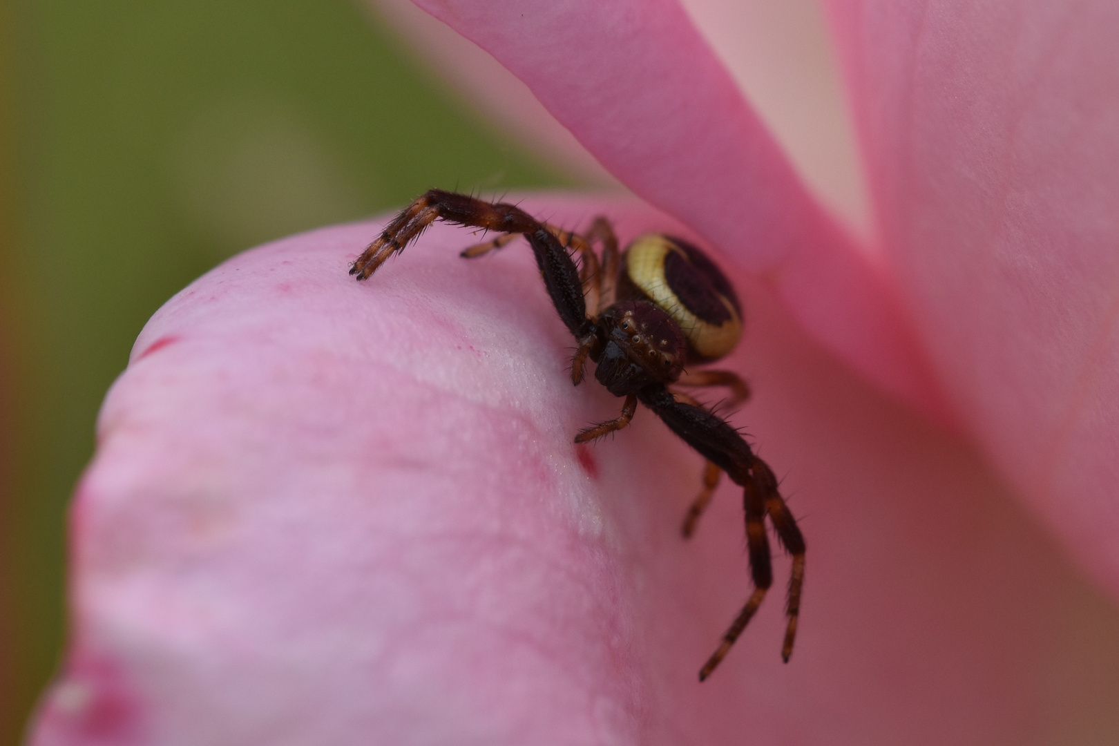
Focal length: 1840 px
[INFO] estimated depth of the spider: 1.9 in.
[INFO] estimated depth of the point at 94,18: 2.3 in.
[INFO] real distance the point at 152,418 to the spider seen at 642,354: 0.7 in.
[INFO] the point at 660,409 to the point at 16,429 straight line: 0.7 in.
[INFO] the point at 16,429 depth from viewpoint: 2.0 in.
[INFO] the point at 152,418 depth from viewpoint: 1.3 in.
